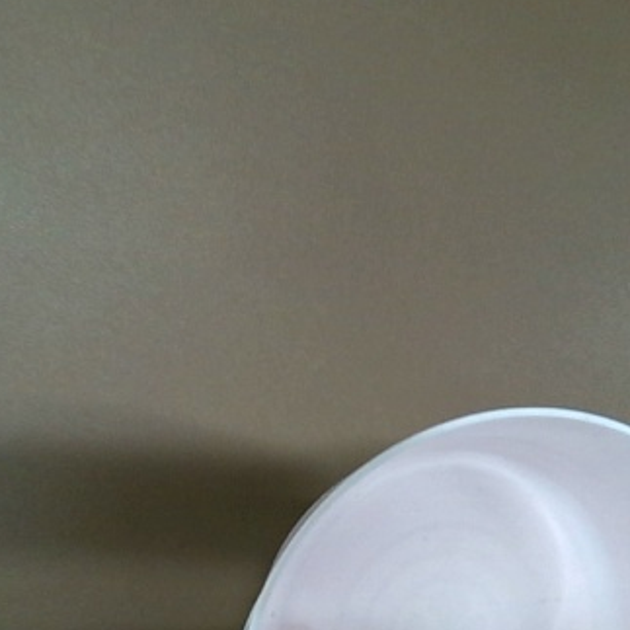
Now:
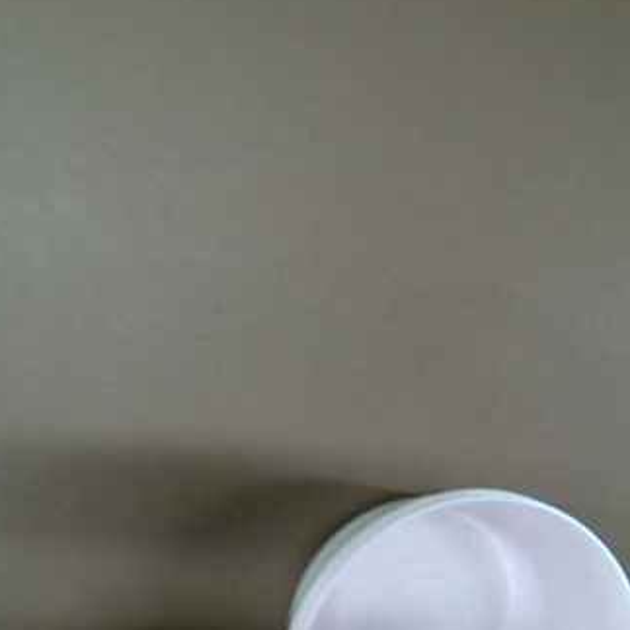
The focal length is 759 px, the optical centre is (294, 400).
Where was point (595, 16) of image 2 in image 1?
[585, 1]
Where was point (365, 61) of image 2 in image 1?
[333, 43]
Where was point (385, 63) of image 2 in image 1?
[355, 46]
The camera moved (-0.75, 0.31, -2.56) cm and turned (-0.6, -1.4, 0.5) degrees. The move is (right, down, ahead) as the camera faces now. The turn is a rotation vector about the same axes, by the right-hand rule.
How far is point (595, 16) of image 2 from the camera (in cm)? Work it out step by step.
In image 1: (585, 1)
Lens distortion: small
Corrected for the turn = (585, 1) rotated by (0.6, 1.4, -0.5) degrees = (605, -16)
Shift in y = -16 - 16 = -32 px
Pixels from centre = -16 - 400 = -416 px
Depth = (focal length * move down - pixels from centre * move ahead) / shift = (759 * 0.31 - (-416) * (-2.56)) / (-32) = (235.29 - 1064.96) / (-32) = -829.67 / (-32) = 25.9 cm
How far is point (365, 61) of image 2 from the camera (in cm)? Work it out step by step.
In image 1: (333, 43)
Lens distortion: small
Corrected for the turn = (333, 43) rotated by (0.6, 1.4, -0.5) degrees = (349, 32)
Shift in y = 32 - 61 = -29 px
Pixels from centre = 32 - 400 = -368 px
Depth = (focal length * move down - pixels from centre * move ahead) / shift = (759 * 0.31 - (-368) * (-2.56)) / (-29) = (235.29 - 942.08) / (-29) = -706.79 / (-29) = 24.4 cm
